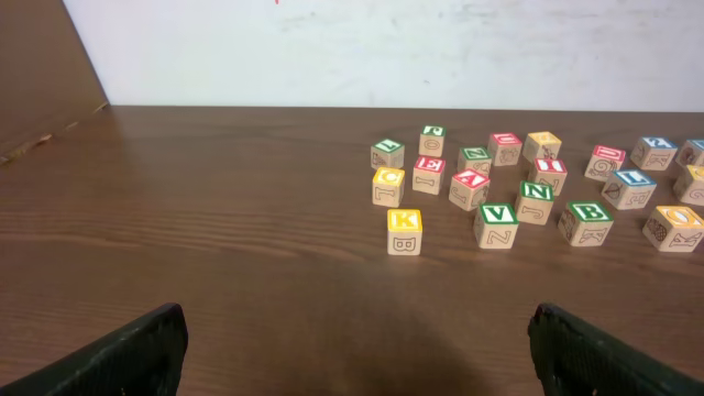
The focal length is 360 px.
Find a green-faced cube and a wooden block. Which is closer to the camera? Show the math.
Green-faced cube: at (387, 150), depth: about 42.5 cm
Wooden block: at (673, 230), depth: about 30.6 cm
Compare the depths: 30.6 < 42.5
Closer: wooden block
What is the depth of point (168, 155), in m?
0.500
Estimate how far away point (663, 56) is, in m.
0.515
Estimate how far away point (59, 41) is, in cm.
57.3
